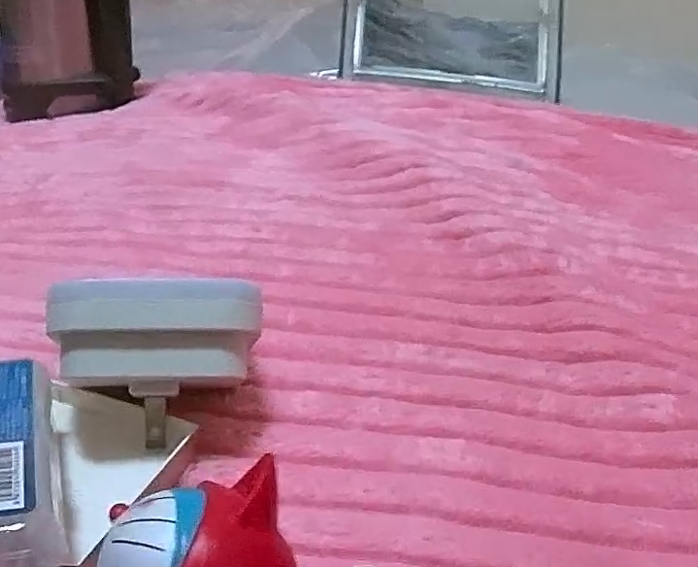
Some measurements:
Find the distance between point column 443, row 113 and the camera. Use millimeters. No need to be exact. Roughly 547 mm.
What's the distance from my viewpoint to point column 508, row 166? Use millimeters. No need to be exact. 431 mm from the camera.
Checking: how far is point column 594, row 226 from my camera right now? Use millimeters. No need to be exact. It's about 364 mm away.
Determine the distance from point column 594, row 226 to point column 426, row 28. Use millimeters. No need to be exact. My estimate is 394 mm.
what is the distance from camera to point column 179, row 33 minus the distance to point column 335, row 467
Use millimeters. No need to be exact. 854 mm behind.
